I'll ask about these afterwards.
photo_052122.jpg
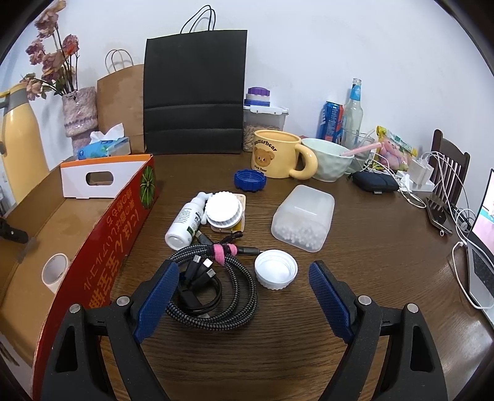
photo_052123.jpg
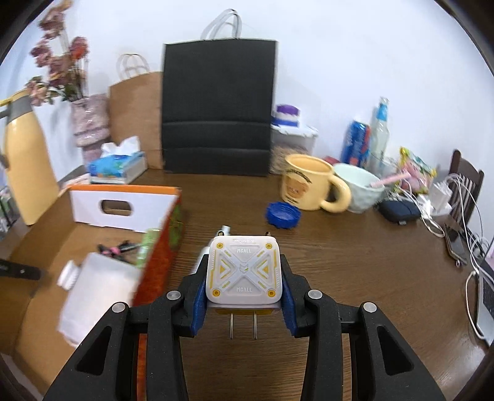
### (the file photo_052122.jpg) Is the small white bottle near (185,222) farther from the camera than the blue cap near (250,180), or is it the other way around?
The blue cap is farther.

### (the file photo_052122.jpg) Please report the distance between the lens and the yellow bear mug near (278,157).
That's 33 centimeters.

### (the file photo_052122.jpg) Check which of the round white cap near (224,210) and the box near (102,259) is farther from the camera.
the round white cap

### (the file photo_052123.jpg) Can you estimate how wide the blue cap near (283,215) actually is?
That'd be about 5 centimeters.

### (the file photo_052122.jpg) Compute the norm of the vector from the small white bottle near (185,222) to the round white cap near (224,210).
Approximately 4 centimeters.

